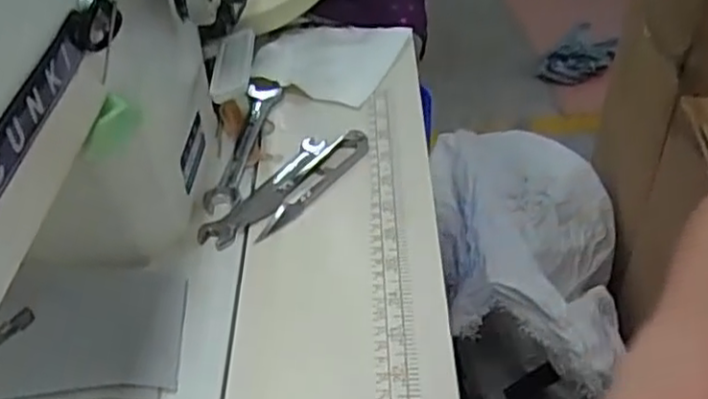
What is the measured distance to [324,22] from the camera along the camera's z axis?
23.95 inches

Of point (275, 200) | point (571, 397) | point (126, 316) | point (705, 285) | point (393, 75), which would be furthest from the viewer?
point (571, 397)

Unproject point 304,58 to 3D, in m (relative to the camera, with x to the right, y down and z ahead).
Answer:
(-0.040, -0.113, 0.573)

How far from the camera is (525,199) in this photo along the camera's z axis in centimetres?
112.3

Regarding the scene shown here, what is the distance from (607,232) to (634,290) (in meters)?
0.11

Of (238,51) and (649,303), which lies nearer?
(238,51)

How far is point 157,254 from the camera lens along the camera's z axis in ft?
1.40

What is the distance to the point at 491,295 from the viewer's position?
2.648 feet

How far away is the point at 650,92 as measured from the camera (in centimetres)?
122.4

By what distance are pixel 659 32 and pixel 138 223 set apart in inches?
34.81

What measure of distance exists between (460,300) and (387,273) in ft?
1.38

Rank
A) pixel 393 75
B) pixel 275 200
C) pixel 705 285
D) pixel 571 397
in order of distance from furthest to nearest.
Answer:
1. pixel 571 397
2. pixel 393 75
3. pixel 275 200
4. pixel 705 285

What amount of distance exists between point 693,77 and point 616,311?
33.7 centimetres

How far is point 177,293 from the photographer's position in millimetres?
414

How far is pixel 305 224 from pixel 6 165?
239 mm

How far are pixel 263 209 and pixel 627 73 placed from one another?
1.00 meters

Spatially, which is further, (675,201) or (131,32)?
(675,201)

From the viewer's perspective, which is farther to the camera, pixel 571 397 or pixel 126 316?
pixel 571 397

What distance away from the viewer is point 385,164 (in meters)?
0.50

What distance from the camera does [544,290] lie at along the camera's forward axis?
803mm

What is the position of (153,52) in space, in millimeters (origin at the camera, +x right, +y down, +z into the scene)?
(-150, -110, 530)

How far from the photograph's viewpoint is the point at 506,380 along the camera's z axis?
43.00 inches

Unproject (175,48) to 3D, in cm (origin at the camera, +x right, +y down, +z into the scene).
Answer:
(-13.0, -11.0, 51.5)
